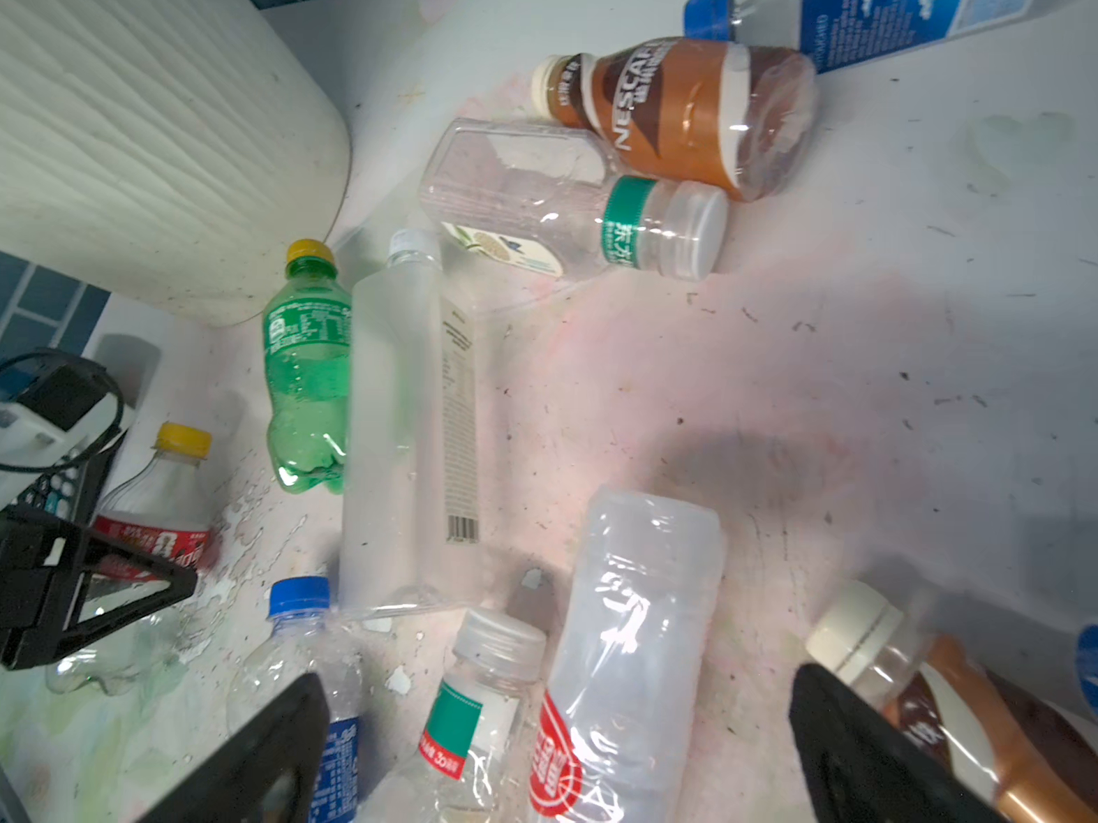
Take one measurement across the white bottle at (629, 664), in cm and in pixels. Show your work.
Real size ≈ 5.3 cm
Edge pixels: (557, 650), (697, 678)
Size in pixels = √((697 − 557)² + (678 − 650)²) = 143 px
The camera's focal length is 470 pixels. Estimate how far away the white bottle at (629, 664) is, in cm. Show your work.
Distance = focal length × real size / size in pixels = 470 × 5.3 / 143 = 17.4 cm
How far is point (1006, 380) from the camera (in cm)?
18.9
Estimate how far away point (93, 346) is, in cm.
49.1
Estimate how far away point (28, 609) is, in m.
0.236
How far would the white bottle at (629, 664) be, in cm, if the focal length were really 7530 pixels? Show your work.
Distance = focal length × real size / size in pixels = 7530 × 5.3 / 143 = 279.1 cm
